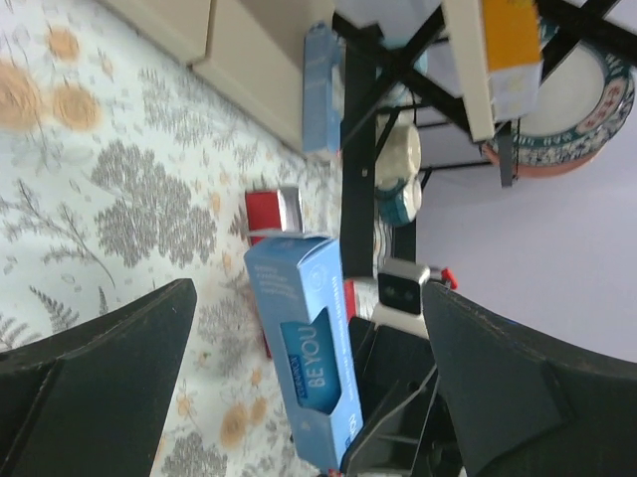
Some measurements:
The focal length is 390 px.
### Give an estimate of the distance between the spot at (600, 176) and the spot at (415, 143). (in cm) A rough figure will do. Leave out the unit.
38

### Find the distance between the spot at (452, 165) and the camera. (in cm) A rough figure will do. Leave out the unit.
78

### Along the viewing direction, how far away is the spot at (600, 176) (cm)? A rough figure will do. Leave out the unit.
72

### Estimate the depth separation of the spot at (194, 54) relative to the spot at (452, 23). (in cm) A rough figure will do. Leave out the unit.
5

